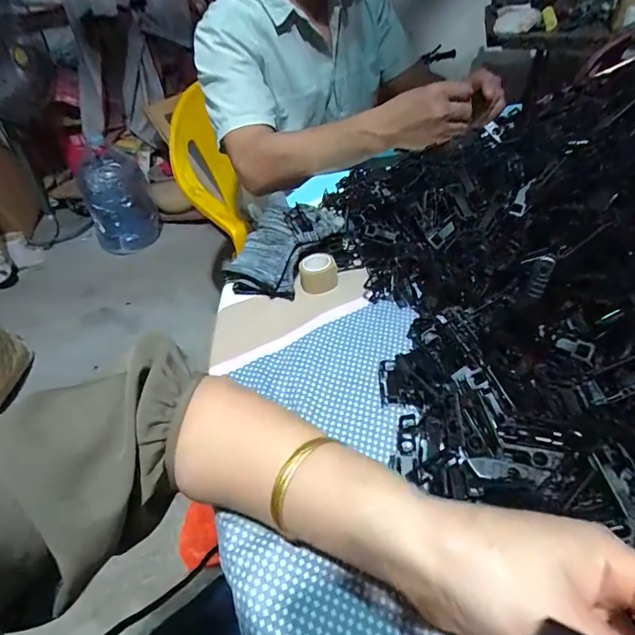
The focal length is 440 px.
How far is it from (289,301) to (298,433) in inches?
8.47

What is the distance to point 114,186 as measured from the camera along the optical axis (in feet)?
6.578

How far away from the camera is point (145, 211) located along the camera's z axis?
2.042 m

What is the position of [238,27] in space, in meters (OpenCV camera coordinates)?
(-0.147, -0.537, 0.812)

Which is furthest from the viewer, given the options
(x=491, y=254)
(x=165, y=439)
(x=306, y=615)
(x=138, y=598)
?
(x=138, y=598)

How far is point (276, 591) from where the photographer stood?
0.248m

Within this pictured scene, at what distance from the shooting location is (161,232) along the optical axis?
2.157 meters

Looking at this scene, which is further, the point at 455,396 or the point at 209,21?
the point at 209,21

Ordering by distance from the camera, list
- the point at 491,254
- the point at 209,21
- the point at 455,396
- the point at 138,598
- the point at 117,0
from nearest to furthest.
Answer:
the point at 455,396 < the point at 491,254 < the point at 209,21 < the point at 138,598 < the point at 117,0

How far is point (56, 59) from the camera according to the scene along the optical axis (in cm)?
227.0

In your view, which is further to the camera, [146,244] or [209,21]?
[146,244]

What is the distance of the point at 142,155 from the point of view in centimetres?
241.7

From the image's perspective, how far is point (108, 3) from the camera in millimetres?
2254

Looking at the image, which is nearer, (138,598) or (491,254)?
(491,254)

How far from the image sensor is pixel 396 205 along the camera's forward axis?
443mm

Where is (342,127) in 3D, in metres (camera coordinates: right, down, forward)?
(0.037, -0.282, 0.652)

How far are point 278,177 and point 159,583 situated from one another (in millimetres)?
895

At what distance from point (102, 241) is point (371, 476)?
92.23 inches

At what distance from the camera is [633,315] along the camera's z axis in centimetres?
30.0

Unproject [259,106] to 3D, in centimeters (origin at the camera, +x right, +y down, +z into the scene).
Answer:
(-10.3, -37.6, 78.1)

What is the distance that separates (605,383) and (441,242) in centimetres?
17.6

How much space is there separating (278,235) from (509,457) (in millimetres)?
319

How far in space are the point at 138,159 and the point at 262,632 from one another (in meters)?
2.588
